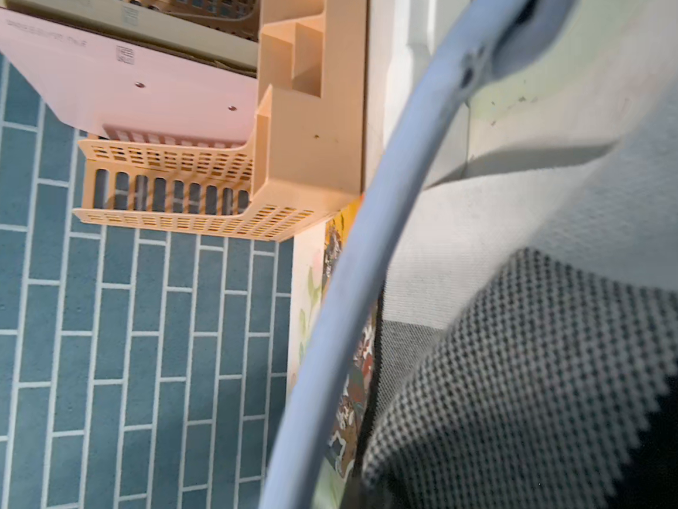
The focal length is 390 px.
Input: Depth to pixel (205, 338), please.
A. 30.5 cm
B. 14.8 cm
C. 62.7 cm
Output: C
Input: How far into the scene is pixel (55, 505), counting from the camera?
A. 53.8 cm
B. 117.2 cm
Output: A
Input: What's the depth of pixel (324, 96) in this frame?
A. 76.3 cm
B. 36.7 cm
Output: B
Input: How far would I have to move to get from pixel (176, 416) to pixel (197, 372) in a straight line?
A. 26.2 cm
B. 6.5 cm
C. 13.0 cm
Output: B
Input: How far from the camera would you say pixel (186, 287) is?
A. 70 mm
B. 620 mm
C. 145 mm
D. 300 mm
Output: B
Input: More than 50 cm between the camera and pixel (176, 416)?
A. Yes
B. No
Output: A
